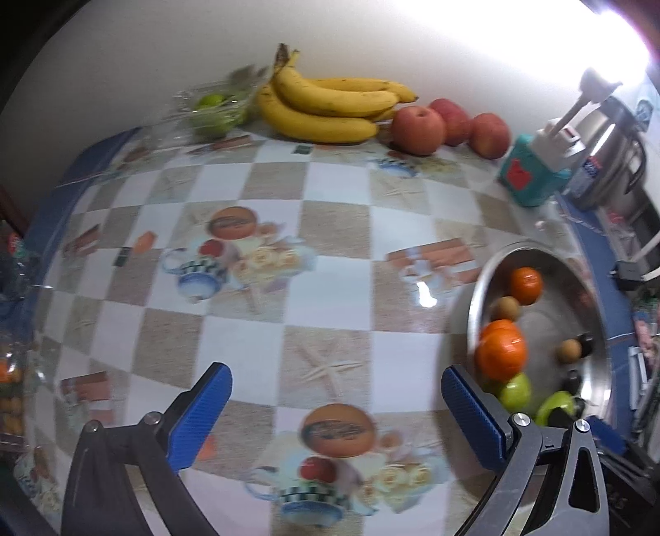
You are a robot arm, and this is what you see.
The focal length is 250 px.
Point (164, 260) and point (194, 129): which of them is farther from the lens?
Answer: point (194, 129)
camera to point (394, 131) distance pls
(Unit: cm) Roughly is fine. Digits only.
Answer: 27
Please tell me the depth of point (309, 374) as seen from the camera. (Unit: cm) Roughly is fine. Digits only.
Answer: 17
How far off is point (142, 337) from whoever took this picture (cm)? Roughly is fine. Digits only.
Answer: 17
Estimate the real-world distance between point (194, 129) and point (314, 262). (Unit: cm) Roughly is fine. Digits only.
Answer: 28
Tell me the distance between point (394, 131) and point (309, 374). (Unit: cm) Roughly is fine. Digits only.
Answer: 29
What is the Euclidean distance between point (164, 260) and point (142, 337) (cm)? Roughly is fine. Digits only.
Answer: 8
camera to point (314, 262) distance pls
(Unit: cm) Roughly is fine. Digits only.
Answer: 21
